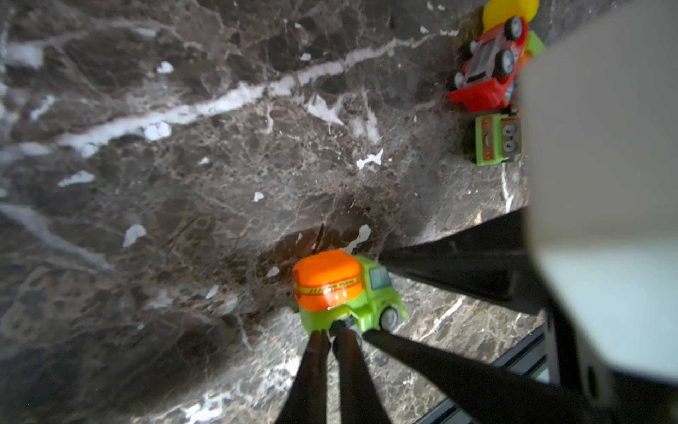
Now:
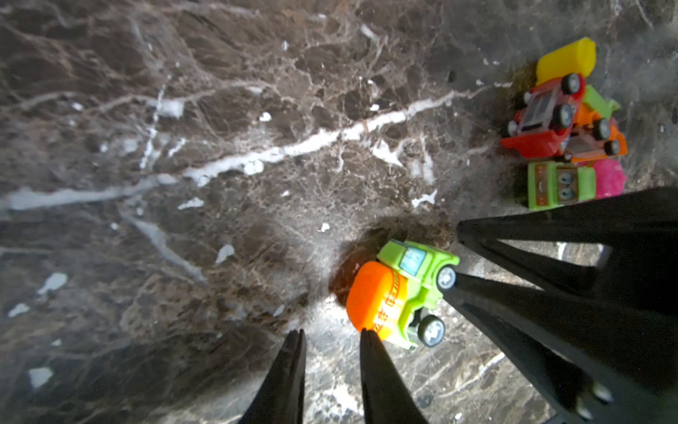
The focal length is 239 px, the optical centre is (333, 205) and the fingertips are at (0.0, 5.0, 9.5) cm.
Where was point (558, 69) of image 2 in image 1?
[501, 13]
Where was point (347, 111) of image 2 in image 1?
[272, 61]
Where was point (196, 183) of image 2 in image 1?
[79, 153]
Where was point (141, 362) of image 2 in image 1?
[40, 369]
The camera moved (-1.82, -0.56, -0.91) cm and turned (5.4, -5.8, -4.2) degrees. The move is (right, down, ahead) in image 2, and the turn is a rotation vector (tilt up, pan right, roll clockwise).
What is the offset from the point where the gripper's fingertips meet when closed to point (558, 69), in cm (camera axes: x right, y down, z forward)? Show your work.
Same point in image 1: (501, 13)
Lens distortion: small, but non-square pixels can throw off triangulation
Depth ≈ 15.0 cm
Right of the camera ≈ 14.2 cm
Down from the camera ≈ -8.1 cm
Offset = (right, down, depth) - fingertips = (14.2, -8.1, 15.0) - (0.0, 5.0, 9.5) = (14.2, -13.1, 5.5) cm
Would closing now pinch that exact spot? no
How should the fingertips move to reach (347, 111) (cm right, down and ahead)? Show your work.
Same point in image 1: (272, 61)
Lens distortion: small
Corrected for the turn = (272, 61) rotated by (-5.4, 5.8, 4.2) degrees = (309, 89)
Shift in x = 309 - 347 = -38 px
Pixels from centre = 309 - 333 = -24 px
Depth = (focal length * move right - pixels from centre * move ahead) / shift = (239 * (-1.82) - (-24) * (-0.91)) / (-38) = (-434.98 - 21.84) / (-38) = -456.82 / (-38) = 12.0 cm
Right of the camera ≈ 0.7 cm
Down from the camera ≈ -4.4 cm
Offset = (right, down, depth) - fingertips = (0.7, -4.4, 12.0) - (0.0, 5.0, 9.5) = (0.7, -9.4, 2.5) cm
Would closing now pinch that exact spot? no
